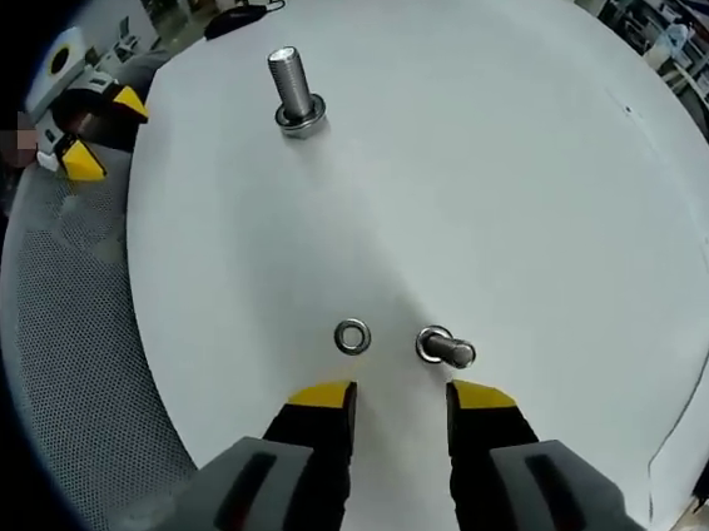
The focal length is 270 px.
The washer at column 352, row 337 is approximately 21 mm in width.
The white table at column 511, row 169 and the larger threaded stud at column 294, row 90 differ in depth, and the closer of them is the larger threaded stud.
The Euclidean distance from the white table at column 511, row 169 to the washer at column 352, row 337 measures 153 mm.
